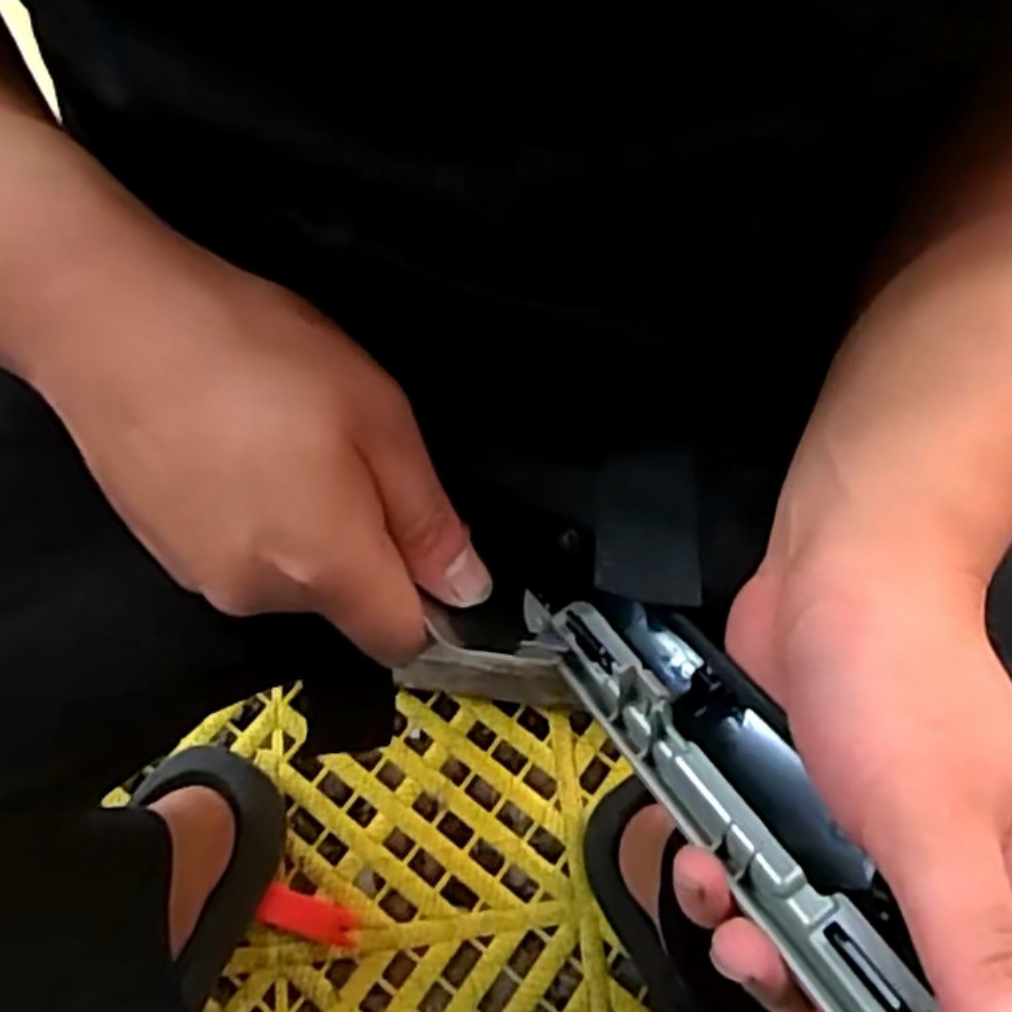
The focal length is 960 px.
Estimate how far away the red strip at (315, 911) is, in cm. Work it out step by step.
Edges: (261, 900), (358, 933)
Real span ≈ 6.7 cm
Span in the image = √((358 − 261)² + (933 − 900)²) = 102 px
Depth = focal length × real span ÷ span in the image = 960 × 6.7 ÷ 102 = 63.1 cm
